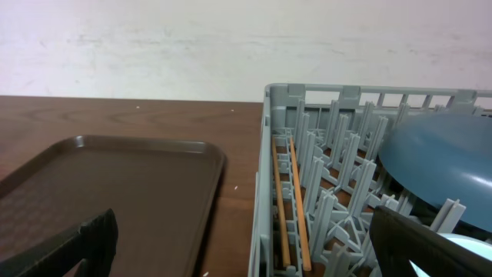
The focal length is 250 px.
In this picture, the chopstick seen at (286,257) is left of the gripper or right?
right

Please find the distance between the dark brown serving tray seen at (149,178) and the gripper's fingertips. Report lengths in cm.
31.2

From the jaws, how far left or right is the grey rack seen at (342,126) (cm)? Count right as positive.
14.5

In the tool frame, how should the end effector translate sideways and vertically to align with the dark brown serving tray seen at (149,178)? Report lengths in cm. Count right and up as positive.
(-14.2, -13.9)

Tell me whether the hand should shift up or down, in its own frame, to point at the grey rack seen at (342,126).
down

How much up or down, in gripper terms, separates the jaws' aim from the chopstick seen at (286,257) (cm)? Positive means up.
-13.4

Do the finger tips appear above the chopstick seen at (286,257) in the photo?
yes

